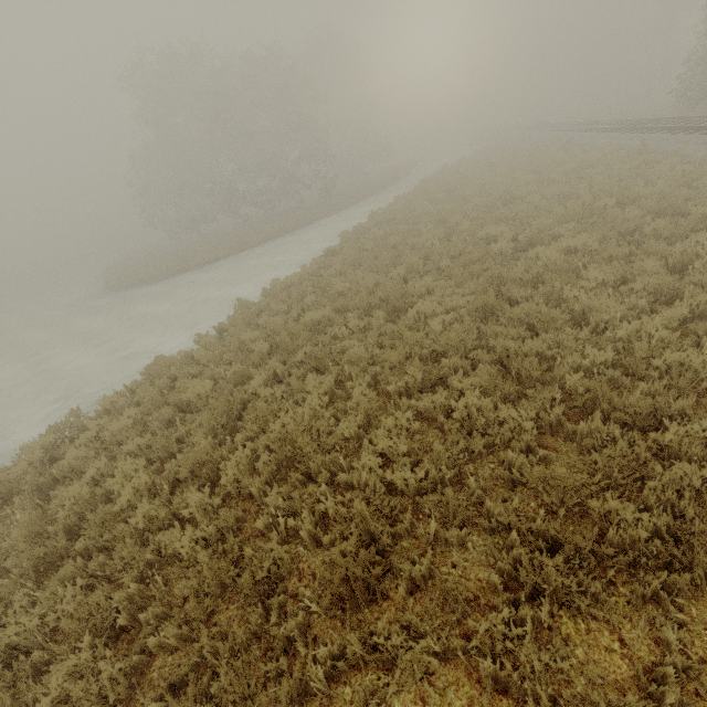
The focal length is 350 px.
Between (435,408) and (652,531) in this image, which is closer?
(652,531)

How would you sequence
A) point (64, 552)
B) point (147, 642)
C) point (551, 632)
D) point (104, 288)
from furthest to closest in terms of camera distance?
point (104, 288) > point (64, 552) > point (147, 642) > point (551, 632)

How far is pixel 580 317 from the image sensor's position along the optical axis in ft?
22.4

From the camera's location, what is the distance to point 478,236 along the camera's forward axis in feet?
39.7

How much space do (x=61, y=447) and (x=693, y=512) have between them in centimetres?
1106

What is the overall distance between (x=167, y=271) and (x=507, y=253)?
1019 inches

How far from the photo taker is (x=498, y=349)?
19.8ft

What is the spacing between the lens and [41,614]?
4.40 meters

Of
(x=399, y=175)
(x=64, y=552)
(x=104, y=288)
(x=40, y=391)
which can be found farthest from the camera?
(x=399, y=175)

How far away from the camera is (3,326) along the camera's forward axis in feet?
104

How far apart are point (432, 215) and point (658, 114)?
20515mm

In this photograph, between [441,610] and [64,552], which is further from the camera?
[64,552]

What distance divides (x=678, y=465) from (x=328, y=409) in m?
4.63

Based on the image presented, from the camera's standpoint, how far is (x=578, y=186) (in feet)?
47.7

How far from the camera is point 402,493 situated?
15.7 ft

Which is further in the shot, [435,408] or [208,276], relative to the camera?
[208,276]

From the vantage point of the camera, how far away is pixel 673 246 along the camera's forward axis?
7.91m

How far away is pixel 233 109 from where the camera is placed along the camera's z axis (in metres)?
33.8

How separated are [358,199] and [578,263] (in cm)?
2902

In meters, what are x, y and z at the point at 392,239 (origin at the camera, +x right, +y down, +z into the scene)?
(1.62, -4.73, 14.62)

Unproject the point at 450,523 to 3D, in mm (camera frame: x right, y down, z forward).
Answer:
(1161, 2037, 4246)
